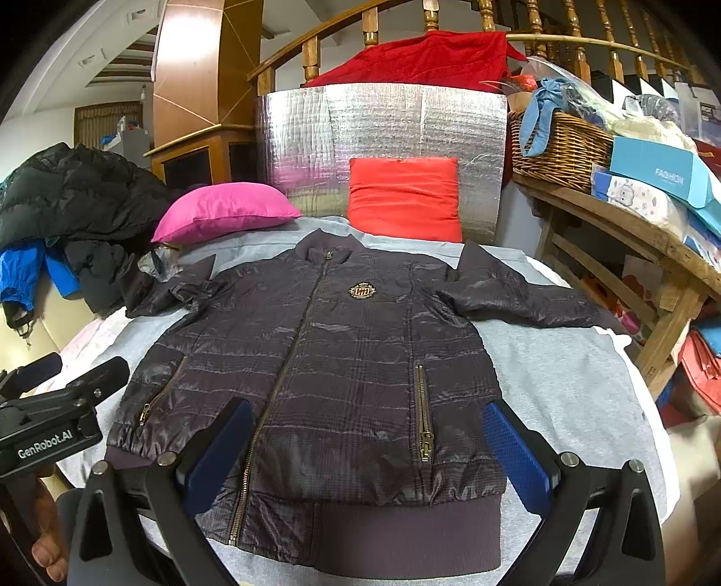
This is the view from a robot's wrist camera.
Query: distance camera point (301,526)
Result: Looks like 17.3cm.
Query: Please give distance of point (247,307) from point (376,488).
Result: roughly 37.3cm
Query: distance camera point (576,276)
Result: I'd estimate 86.8cm.
